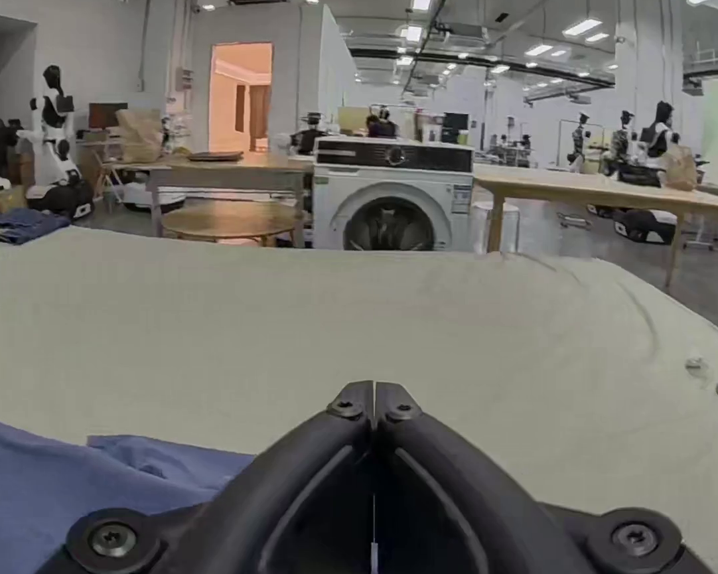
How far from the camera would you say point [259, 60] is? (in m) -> Maybe 5.69 m.
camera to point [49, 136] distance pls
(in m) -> I'd say 2.66 m.
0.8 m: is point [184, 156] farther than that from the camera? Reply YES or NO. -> YES
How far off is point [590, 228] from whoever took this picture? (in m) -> Looks like 3.86 m.
